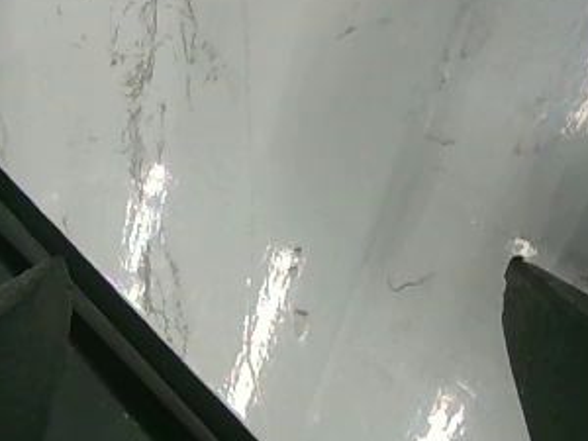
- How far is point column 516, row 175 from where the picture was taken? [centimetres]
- Its depth is about 16 cm.
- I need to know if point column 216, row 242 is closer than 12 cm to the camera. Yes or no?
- no
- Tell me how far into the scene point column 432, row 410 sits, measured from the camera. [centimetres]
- Approximately 19 cm.
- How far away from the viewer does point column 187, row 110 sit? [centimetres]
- I'd estimate 23 cm.
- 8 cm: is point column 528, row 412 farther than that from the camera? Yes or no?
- yes
